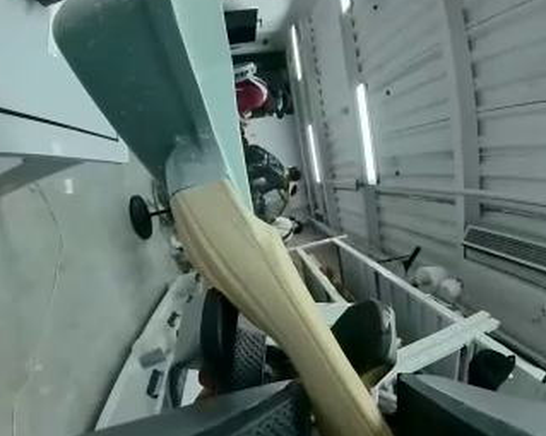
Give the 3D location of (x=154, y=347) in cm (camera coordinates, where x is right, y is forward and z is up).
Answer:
(-77.6, 152.2, -77.4)

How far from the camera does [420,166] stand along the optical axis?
274.0 cm

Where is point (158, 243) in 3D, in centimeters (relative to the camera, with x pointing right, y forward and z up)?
(-126.0, 288.3, -25.6)

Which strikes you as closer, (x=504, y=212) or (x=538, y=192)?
(x=538, y=192)

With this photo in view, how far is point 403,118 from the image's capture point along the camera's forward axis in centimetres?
315.0

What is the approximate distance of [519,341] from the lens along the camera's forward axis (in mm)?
1245

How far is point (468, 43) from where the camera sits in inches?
79.65

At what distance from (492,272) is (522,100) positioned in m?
1.574

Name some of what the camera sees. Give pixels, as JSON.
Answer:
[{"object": "handle", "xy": [295, 339]}, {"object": "pan", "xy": [160, 33]}]

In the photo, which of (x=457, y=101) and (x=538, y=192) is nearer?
(x=538, y=192)

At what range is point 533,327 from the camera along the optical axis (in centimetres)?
116.5

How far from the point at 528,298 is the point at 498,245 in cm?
51.2

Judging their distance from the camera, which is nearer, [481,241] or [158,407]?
[158,407]

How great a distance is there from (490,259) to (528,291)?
456 mm

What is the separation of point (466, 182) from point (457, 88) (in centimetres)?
100.5

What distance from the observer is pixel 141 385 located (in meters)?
1.189

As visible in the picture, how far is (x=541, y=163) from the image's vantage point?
1.284 metres

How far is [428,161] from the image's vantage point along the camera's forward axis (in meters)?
2.609
